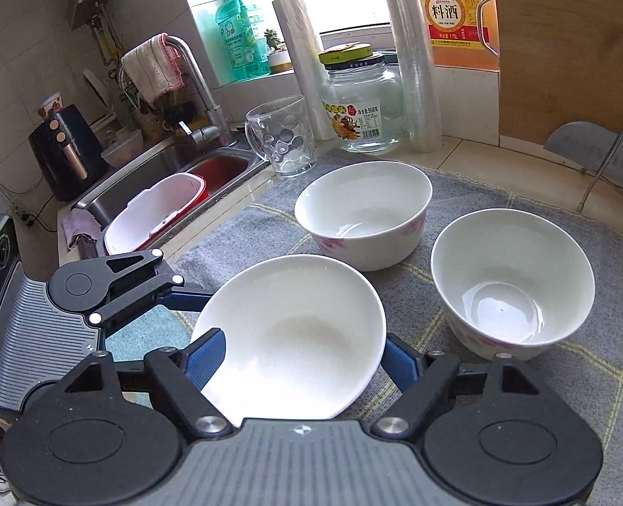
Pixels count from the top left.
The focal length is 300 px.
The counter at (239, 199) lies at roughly 40.8 centimetres from the camera.
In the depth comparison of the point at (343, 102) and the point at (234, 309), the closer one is the point at (234, 309).
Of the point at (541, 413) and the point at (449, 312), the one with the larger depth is the point at (449, 312).
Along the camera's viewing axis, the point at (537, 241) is 17.4 centimetres out.
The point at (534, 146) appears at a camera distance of 31.1 centimetres.
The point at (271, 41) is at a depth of 54.9 centimetres.
